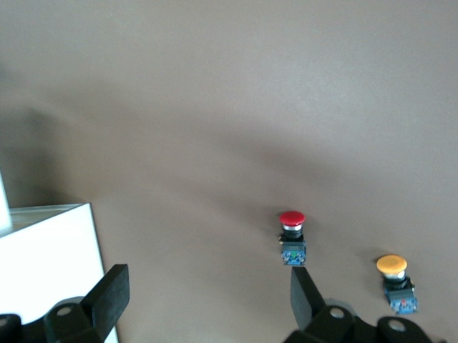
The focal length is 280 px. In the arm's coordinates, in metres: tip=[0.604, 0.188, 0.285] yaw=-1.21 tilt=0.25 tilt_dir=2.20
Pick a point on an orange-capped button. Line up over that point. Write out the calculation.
Orange-capped button: pixel (393, 280)
Spot straight below the gripper: (265, 178)
Error right in the image ≈ 0.188 m
Error up in the image ≈ -0.136 m
Image right, in the arm's axes = (cos(yaw), sin(yaw)) = (cos(-1.21), sin(-1.21)) = (0.353, -0.936)
Image up, in the arm's axes = (-sin(yaw), cos(yaw)) = (0.936, 0.353)
Move = error right * image right + error up * image up = 0.188 * (0.353, -0.936) + (-0.136) * (0.936, 0.353) = (-0.061, -0.224) m
New position = tip + move = (0.604, 0.188) + (-0.061, -0.224) = (0.543, -0.036) m
Distance to move = sqrt((-0.061)^2 + (-0.224)^2) = 0.232 m
Lined up to begin with (within 0.02 m)? 0.232 >= 0.02, so no
